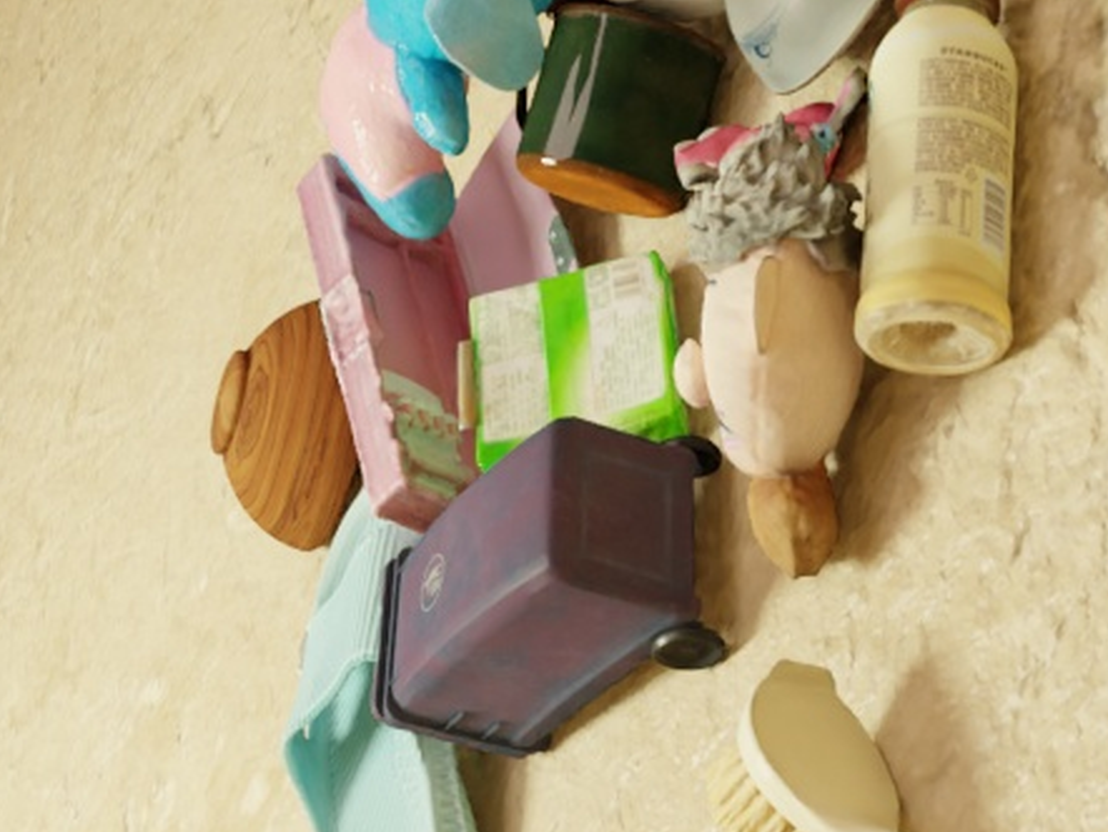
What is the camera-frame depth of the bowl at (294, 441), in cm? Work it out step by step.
Edges: (263, 329), (321, 549)
Actual size parallel to the image plane ≈ 12.9 cm
Size in pixels = sqrt((321 - 263)^2 + (549 - 329)^2) = 228 px
Focal length ≈ 2300 px
Depth = focal length * actual size / size in pixels = 2300 * 12.9 / 228 = 130.1 cm
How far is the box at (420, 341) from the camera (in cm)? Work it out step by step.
Edges: (331, 155), (406, 527)
Actual size parallel to the image plane ≈ 18.6 cm
Size in pixels = sqrt((406 - 331)^2 + (527 - 155)^2) = 379 px
Depth = focal length * actual size / size in pixels = 2300 * 18.6 / 379 = 112.9 cm
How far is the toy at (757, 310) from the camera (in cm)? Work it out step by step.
Edges: (792, 109), (792, 578)
Actual size parallel to the image plane ≈ 18.0 cm
Size in pixels = 578 - 109 = 469 px
Depth = focal length * actual size / size in pixels = 2300 * 18.0 / 469 = 88.3 cm
